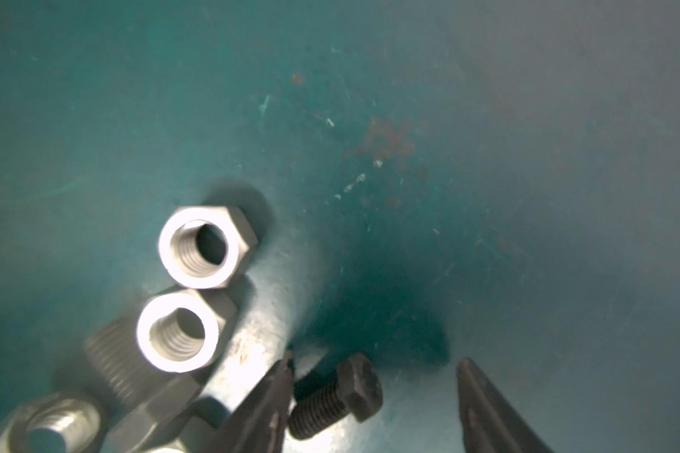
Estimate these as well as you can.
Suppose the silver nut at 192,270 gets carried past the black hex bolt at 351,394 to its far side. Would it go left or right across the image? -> right
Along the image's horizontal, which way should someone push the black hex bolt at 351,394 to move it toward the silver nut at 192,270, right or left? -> left
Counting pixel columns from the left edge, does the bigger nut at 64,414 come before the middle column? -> yes
